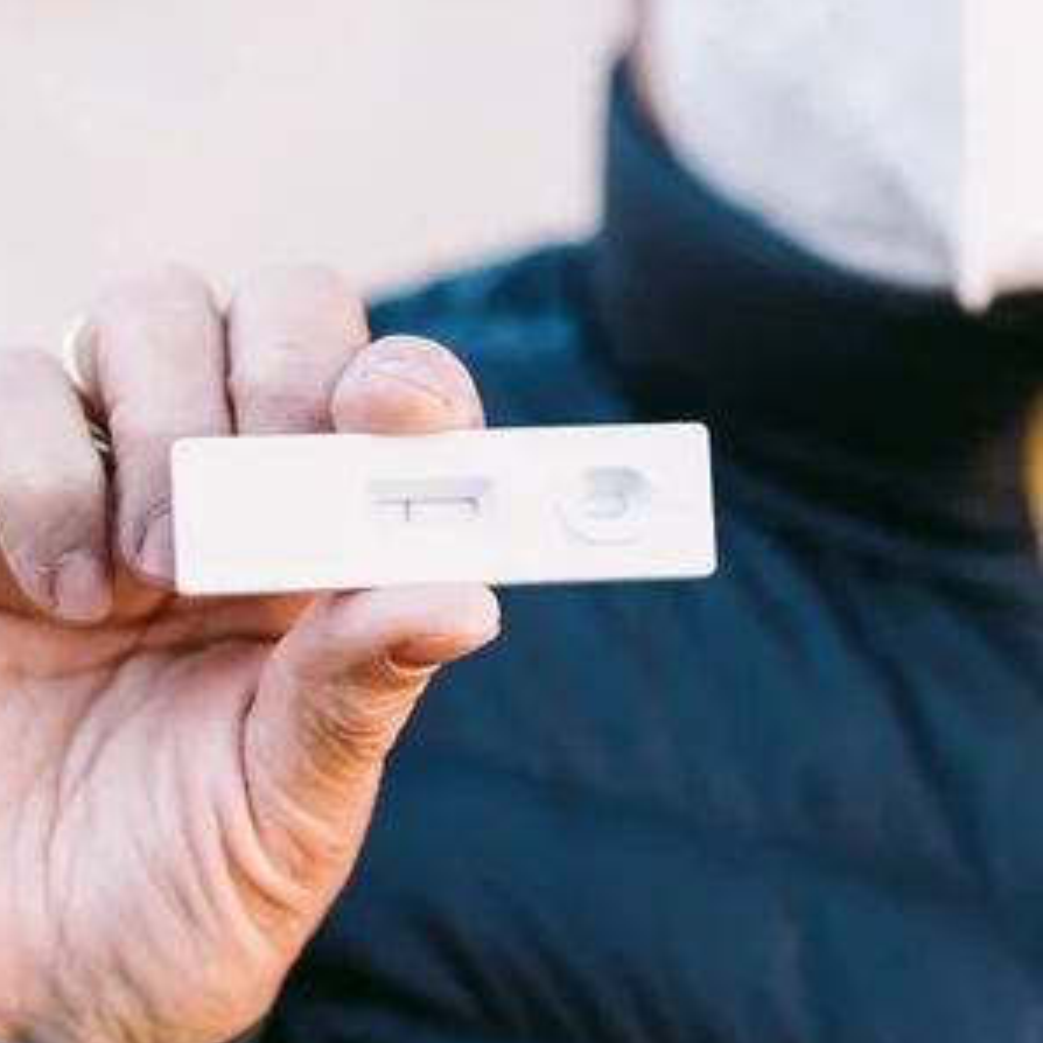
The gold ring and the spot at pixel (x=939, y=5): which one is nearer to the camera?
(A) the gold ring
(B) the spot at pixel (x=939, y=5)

(A) the gold ring

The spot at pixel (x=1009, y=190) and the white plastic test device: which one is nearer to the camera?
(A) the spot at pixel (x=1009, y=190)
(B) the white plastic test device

(B) the white plastic test device

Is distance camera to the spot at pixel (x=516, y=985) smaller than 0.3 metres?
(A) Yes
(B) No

(B) No

